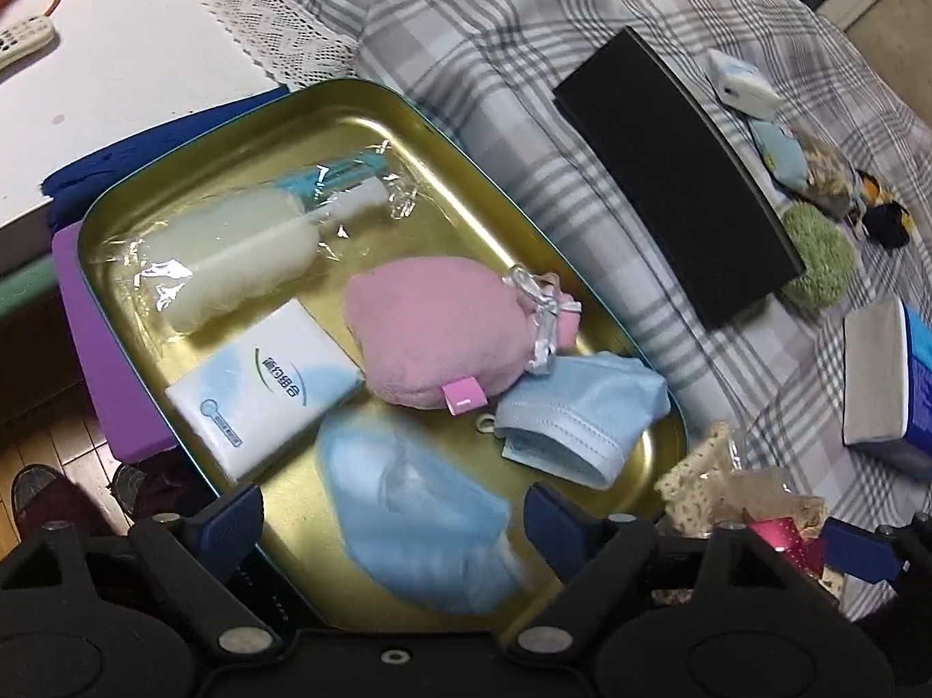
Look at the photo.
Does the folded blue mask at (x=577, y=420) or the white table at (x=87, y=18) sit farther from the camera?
the white table

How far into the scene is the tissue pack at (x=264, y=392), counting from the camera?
20.0 centimetres, roughly.

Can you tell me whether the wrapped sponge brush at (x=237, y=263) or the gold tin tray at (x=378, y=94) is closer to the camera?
The wrapped sponge brush, by the look of it.

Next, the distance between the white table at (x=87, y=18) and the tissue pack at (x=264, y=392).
Just about 38.8 centimetres.

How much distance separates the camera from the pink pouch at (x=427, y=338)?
Roughly 19.9 centimetres from the viewpoint.

